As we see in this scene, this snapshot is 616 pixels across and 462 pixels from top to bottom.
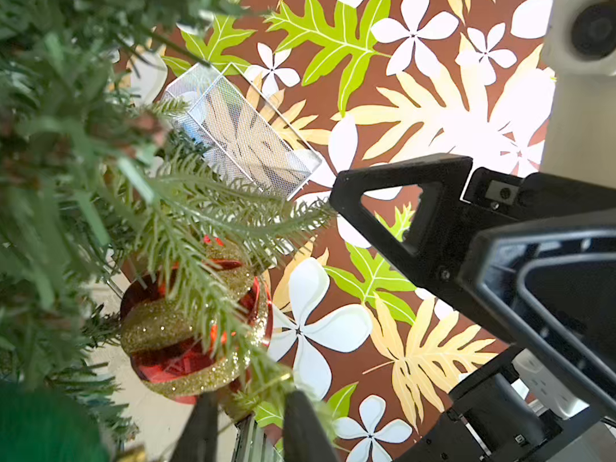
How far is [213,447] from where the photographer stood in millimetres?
82

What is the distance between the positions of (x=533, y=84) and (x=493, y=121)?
3.45 inches

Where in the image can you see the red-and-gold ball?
(192,327)

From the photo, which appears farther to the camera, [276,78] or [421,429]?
[421,429]

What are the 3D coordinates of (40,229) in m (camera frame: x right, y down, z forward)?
(-0.045, 0.000, 0.058)

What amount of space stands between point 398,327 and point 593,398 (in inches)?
26.11

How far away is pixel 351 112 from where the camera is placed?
72.8 cm

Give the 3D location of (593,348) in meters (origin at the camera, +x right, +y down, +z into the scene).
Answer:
(0.089, 0.034, 0.140)

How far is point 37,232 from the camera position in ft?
0.190

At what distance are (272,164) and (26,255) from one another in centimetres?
68.5

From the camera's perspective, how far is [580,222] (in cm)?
11.9

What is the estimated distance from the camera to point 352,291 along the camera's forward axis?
0.773m

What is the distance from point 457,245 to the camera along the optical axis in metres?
0.206

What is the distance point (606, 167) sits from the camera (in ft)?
0.554

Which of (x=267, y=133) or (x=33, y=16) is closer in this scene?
(x=33, y=16)

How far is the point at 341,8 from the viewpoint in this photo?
705 millimetres

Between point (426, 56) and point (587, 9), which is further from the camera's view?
point (426, 56)

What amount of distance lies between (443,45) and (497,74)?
0.106 m
